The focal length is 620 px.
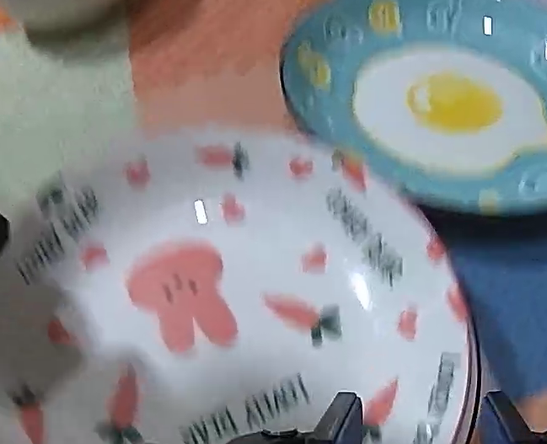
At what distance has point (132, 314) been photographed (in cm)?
25.4

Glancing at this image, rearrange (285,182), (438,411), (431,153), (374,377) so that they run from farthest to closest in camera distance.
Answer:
(431,153), (285,182), (374,377), (438,411)

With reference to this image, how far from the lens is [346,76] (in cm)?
35.6

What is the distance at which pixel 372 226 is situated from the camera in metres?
0.260

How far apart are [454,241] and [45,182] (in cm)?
22.0

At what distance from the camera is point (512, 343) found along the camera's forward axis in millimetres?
258

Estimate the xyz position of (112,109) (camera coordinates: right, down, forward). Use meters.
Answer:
(-0.098, -0.067, 0.364)

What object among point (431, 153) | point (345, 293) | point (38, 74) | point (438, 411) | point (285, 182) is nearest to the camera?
point (438, 411)

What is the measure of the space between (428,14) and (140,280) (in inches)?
9.93

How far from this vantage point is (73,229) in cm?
26.8

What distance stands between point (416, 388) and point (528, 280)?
99mm

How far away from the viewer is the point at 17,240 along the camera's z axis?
252 millimetres

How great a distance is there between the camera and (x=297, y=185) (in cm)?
27.8

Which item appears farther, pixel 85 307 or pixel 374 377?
pixel 85 307

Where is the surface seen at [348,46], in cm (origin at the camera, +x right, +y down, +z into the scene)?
(4.2, -10.6, 36.7)

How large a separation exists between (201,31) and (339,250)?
0.212 m

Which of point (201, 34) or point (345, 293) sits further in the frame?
point (201, 34)

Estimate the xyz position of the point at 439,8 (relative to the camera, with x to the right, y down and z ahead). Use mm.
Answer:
(103, -141, 384)

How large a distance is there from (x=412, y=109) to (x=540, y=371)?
163 mm

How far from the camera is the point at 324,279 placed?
10.23 inches

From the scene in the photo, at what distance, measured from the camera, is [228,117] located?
0.353m

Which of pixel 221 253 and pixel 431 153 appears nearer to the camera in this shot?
pixel 221 253

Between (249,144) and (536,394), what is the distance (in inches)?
6.59
